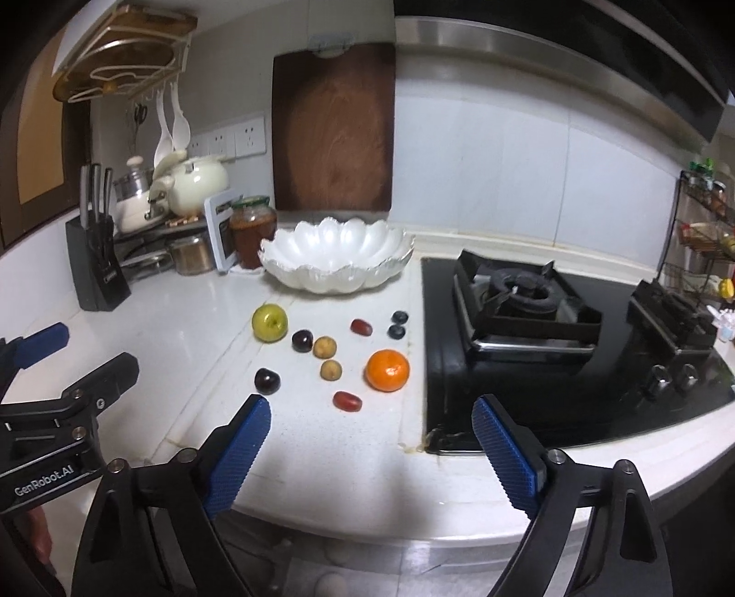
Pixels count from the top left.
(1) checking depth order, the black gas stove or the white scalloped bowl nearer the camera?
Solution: black gas stove
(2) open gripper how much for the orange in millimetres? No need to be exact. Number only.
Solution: 43
